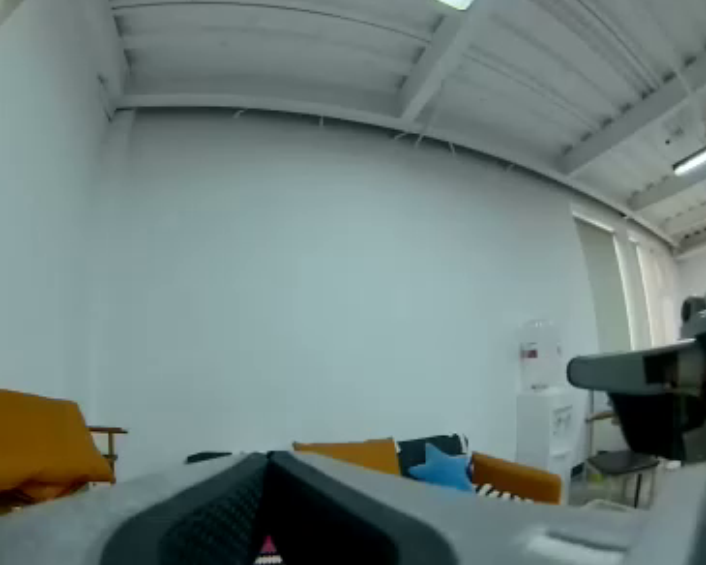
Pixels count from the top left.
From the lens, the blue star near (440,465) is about 145 cm away.
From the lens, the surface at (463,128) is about 225 cm away.
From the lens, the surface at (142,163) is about 146 cm away.
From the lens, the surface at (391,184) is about 207 cm away.
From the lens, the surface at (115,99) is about 133 cm away.
